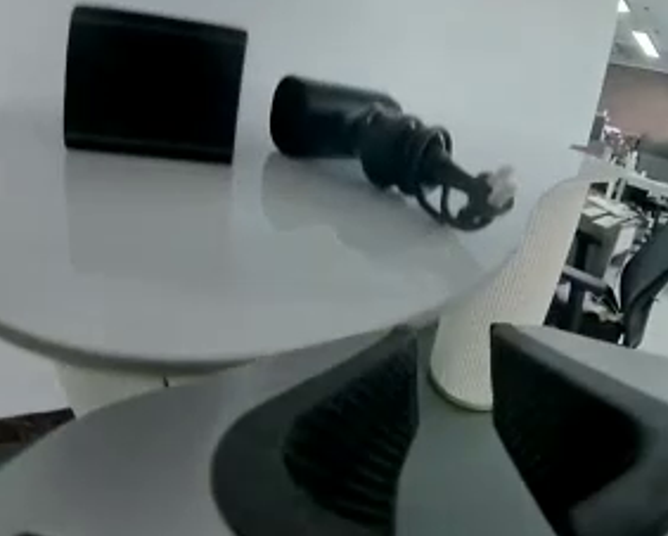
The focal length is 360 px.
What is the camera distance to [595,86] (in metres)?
1.426

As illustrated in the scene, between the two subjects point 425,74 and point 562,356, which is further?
point 425,74

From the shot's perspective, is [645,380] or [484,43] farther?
[484,43]

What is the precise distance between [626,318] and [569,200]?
0.726 m

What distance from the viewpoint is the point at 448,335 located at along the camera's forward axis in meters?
0.948

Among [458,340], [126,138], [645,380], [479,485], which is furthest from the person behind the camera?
[458,340]

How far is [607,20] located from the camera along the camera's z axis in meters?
1.202

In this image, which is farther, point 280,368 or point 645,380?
point 280,368

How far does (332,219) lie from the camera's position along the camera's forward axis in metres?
0.206

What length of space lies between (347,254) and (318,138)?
0.148 metres

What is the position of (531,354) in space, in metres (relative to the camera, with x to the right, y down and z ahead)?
(0.047, 0.024, 0.082)

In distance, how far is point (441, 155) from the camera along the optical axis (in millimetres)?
206

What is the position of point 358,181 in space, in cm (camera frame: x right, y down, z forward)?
(1.8, -6.6, 27.5)

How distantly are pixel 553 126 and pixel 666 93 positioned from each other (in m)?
4.297

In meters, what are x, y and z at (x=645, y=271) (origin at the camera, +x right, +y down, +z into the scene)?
(1.150, 0.094, 1.053)

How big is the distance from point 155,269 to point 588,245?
1774 mm

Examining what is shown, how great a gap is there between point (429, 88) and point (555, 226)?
1.621 feet

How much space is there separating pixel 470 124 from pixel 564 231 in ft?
1.603

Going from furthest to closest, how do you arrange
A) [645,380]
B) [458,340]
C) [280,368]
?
[458,340] → [280,368] → [645,380]

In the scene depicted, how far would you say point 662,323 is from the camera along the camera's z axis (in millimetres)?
1815

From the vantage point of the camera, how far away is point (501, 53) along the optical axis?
0.916 m

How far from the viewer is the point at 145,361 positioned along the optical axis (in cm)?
10.7

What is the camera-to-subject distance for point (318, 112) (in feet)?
0.897
